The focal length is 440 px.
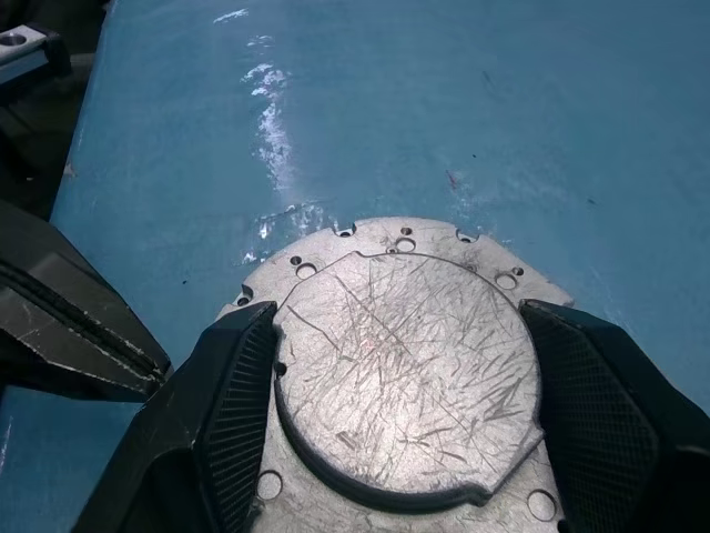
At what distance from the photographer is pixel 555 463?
82 millimetres

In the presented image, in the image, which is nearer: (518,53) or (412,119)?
(412,119)

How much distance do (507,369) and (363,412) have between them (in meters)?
0.030

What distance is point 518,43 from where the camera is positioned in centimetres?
26.2

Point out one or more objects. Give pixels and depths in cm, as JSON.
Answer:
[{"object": "lid", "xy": [405, 371], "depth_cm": 8.8}]

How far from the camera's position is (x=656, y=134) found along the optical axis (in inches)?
8.49

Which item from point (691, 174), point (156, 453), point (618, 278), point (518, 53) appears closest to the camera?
point (156, 453)

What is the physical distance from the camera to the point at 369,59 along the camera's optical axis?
0.250 meters

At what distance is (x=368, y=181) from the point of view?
0.633 feet

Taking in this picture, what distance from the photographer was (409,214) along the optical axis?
0.595 feet

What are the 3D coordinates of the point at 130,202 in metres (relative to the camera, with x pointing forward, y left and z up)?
(0.184, 0.092, 0.027)

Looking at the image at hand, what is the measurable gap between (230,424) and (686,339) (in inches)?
6.13

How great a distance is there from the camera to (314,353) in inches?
3.64

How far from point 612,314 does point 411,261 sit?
0.307 feet

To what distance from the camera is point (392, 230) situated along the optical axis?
119 millimetres

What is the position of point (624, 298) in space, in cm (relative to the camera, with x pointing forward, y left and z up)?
(15.9, -10.0, -1.1)

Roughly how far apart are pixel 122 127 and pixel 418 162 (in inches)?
5.72

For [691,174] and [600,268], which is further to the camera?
[691,174]
